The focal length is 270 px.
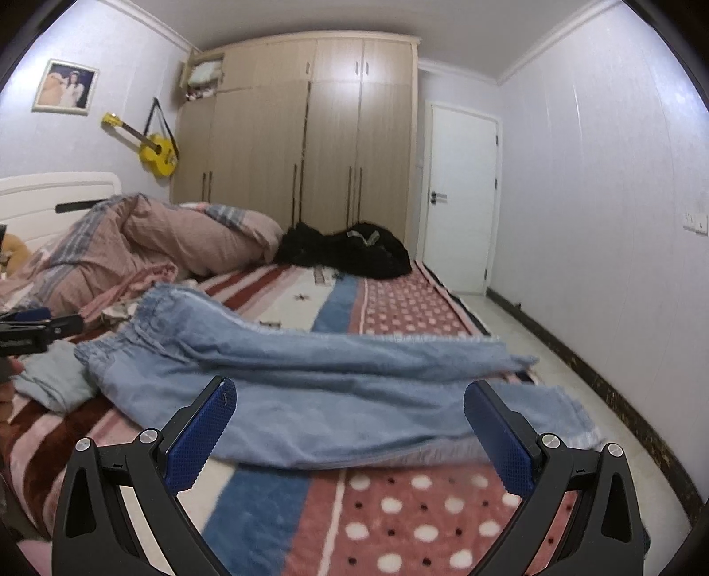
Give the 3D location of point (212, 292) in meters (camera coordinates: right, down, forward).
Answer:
(-0.434, -0.030, 0.802)

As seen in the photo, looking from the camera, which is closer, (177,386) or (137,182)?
(177,386)

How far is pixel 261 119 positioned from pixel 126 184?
4.009 feet

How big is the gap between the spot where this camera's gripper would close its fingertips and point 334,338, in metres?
0.313

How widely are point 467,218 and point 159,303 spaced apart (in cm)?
279.2

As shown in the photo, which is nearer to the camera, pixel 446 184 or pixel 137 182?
pixel 137 182

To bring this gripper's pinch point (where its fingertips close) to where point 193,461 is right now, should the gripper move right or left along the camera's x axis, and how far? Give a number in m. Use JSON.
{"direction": "left", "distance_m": 0.053}

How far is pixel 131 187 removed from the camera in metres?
1.508

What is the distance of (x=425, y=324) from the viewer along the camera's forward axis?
61.3 cm

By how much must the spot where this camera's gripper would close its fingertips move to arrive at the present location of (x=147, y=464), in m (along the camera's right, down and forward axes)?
(-0.057, 0.009, -0.079)

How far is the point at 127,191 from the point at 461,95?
3276mm

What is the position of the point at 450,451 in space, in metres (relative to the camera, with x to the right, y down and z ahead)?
(0.105, 0.153, 0.236)

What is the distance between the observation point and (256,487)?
208 mm

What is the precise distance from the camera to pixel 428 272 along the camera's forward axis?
1.131 m

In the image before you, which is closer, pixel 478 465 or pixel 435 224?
pixel 478 465

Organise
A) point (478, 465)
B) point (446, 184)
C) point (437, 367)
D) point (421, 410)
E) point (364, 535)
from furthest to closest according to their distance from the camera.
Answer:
point (446, 184)
point (437, 367)
point (421, 410)
point (478, 465)
point (364, 535)

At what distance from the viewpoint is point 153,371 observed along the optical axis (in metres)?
0.349

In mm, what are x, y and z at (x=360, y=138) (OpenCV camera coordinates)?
(92, -1268, 1855)

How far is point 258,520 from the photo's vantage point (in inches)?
6.78

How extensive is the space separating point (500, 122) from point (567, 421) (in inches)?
123.76

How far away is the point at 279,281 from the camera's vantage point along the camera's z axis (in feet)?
3.076

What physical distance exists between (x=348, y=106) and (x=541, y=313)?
2.249 metres

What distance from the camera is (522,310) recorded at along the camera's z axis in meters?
2.056

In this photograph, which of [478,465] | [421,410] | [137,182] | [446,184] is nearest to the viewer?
[478,465]

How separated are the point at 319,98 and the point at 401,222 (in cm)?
124.4

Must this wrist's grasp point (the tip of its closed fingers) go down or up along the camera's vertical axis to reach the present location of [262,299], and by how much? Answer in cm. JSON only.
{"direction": "up", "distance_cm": 4.2}

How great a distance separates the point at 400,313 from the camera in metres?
0.687
